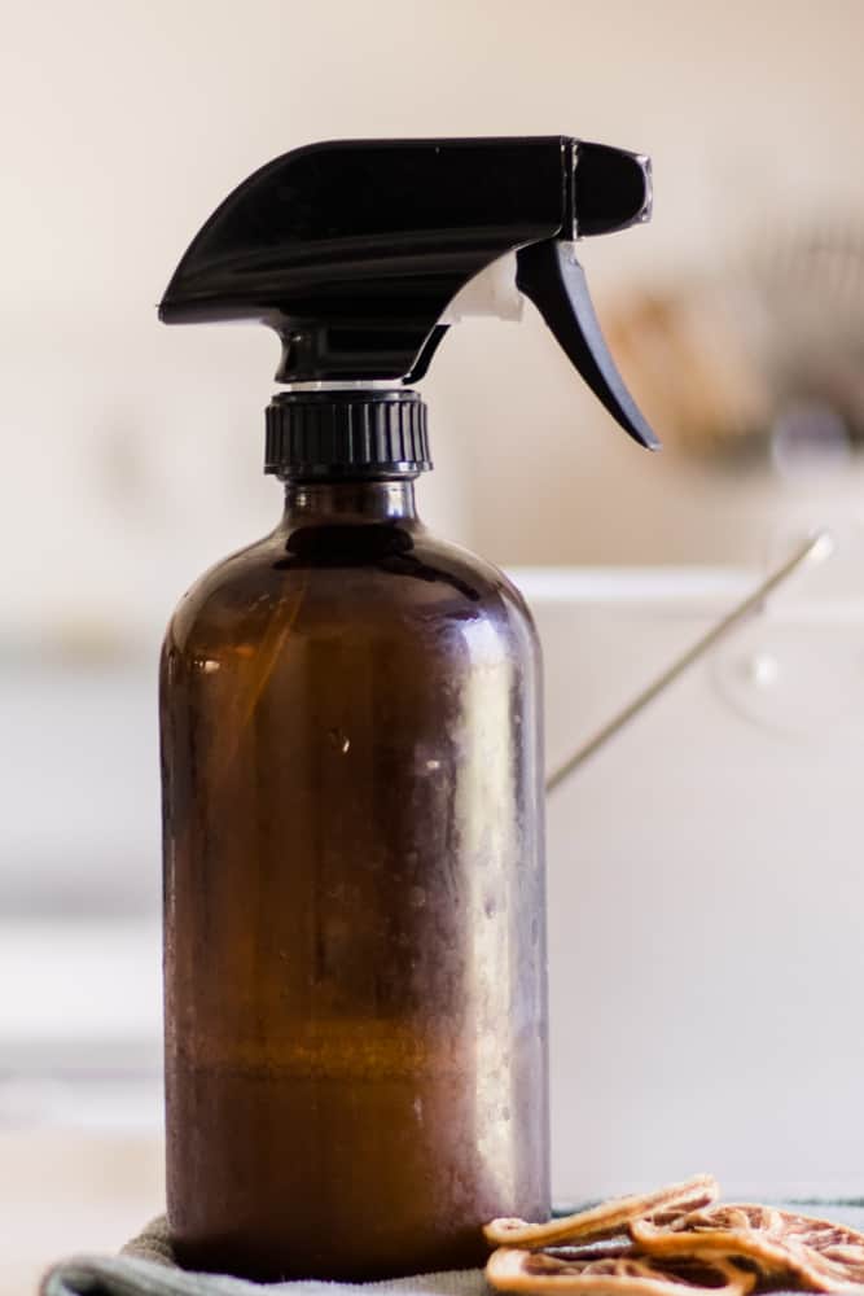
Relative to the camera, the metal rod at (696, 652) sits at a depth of 29.1 in.
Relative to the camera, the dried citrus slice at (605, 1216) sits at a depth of 20.5 in.
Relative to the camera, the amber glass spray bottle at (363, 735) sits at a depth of 20.7 in.
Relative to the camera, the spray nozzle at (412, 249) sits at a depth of 20.9 in.
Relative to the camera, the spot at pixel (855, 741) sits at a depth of 29.3 in.
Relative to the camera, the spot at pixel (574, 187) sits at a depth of 20.8 in.
